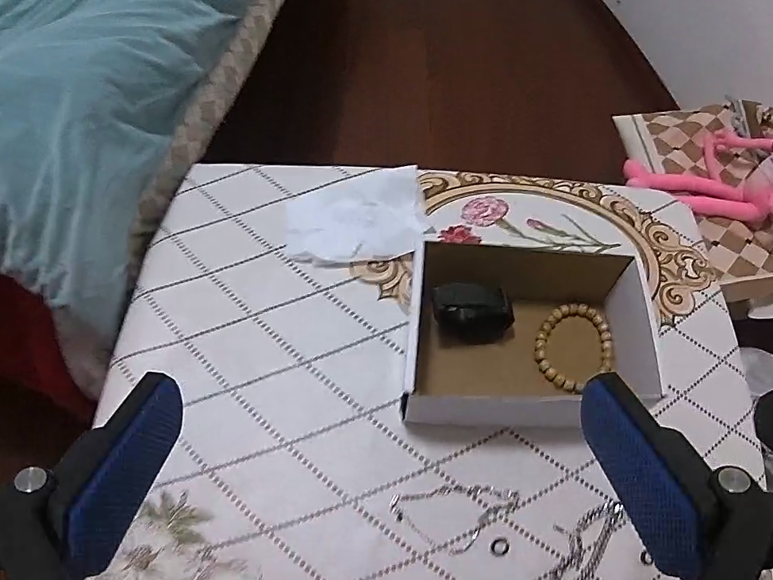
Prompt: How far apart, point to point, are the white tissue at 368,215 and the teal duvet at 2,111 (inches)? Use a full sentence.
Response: The segment joining the white tissue at 368,215 and the teal duvet at 2,111 has a length of 14.4 in.

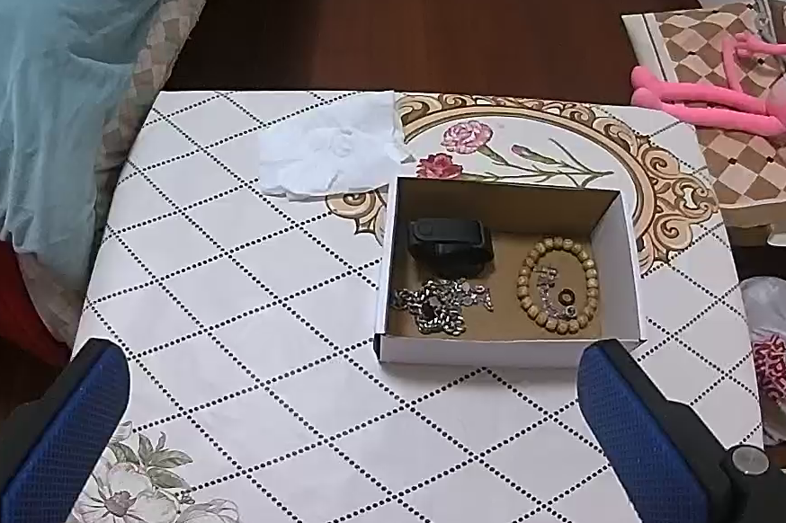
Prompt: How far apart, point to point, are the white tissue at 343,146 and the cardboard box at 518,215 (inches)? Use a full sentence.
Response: The segment joining the white tissue at 343,146 and the cardboard box at 518,215 has a length of 6.5 in.

